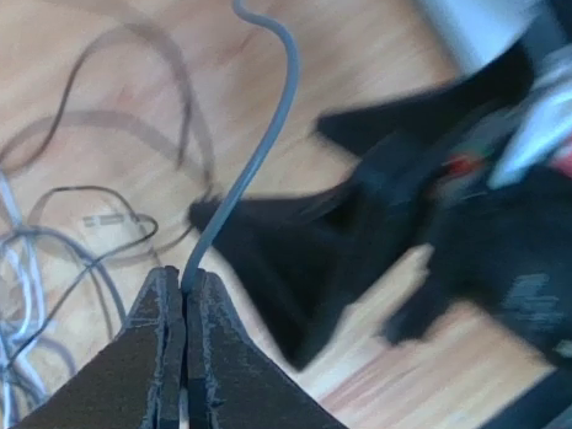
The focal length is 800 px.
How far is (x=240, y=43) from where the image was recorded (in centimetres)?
41.0

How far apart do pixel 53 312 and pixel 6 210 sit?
0.06 m

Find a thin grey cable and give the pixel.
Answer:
(278, 116)

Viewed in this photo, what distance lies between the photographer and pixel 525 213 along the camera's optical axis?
260mm

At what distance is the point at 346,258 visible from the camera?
9.86 inches

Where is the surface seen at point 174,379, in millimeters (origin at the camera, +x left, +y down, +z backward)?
(13, 19, -92)

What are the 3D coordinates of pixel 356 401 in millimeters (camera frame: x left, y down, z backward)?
(-36, 100, -440)

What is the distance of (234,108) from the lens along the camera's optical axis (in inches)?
16.20

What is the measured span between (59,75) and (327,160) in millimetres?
146

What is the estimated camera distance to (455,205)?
0.816 feet

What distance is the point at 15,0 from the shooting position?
376 mm

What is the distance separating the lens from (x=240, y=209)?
11.65 inches

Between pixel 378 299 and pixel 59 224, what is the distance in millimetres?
173

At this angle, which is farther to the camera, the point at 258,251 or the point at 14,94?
the point at 14,94

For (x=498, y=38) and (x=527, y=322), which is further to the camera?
(x=498, y=38)

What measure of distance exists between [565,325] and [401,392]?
200 millimetres

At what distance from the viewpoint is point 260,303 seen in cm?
30.2

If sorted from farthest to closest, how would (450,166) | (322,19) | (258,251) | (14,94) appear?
(322,19) > (14,94) > (258,251) > (450,166)
